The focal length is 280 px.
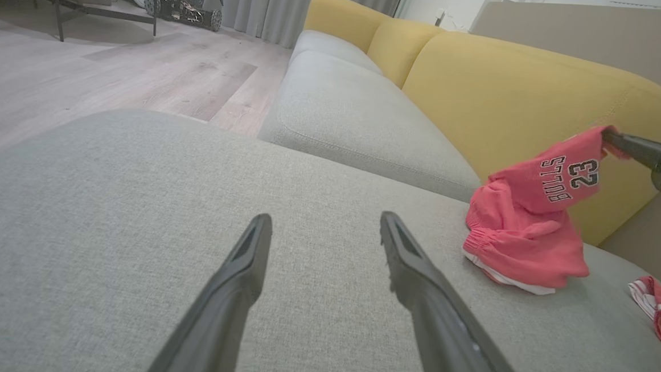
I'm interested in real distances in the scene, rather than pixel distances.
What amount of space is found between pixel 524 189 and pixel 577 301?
0.476 ft

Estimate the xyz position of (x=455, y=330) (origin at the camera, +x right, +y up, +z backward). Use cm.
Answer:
(2.8, -3.2, -6.0)

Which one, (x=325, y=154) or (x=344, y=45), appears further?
(x=344, y=45)

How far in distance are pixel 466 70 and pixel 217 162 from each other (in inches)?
39.88

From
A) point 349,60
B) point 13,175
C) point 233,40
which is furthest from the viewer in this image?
point 233,40

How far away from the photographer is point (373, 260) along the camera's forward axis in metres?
0.259

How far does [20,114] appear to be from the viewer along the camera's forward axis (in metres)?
0.818

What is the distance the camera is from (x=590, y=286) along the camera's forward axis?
354mm

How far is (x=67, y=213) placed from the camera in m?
0.201

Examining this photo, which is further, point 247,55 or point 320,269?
point 247,55

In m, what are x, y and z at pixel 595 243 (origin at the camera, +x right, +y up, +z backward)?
(0.686, -0.148, -0.699)

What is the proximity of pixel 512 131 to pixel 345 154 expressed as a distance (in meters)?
0.464

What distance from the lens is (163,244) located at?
0.204 meters

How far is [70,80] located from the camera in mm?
1082

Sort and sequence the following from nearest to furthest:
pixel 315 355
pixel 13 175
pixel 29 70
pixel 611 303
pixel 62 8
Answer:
pixel 315 355
pixel 13 175
pixel 611 303
pixel 29 70
pixel 62 8

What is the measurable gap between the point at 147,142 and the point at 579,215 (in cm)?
86.5

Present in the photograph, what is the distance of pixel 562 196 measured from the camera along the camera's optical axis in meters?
0.346

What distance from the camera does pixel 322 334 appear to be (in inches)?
7.32

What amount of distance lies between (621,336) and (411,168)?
0.418m

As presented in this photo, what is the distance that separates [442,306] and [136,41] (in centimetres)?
230.9

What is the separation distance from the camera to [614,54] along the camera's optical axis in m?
0.839

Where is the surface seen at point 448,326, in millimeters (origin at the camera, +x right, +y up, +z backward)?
(27, -32, -61)

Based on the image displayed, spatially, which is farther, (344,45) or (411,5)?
(411,5)
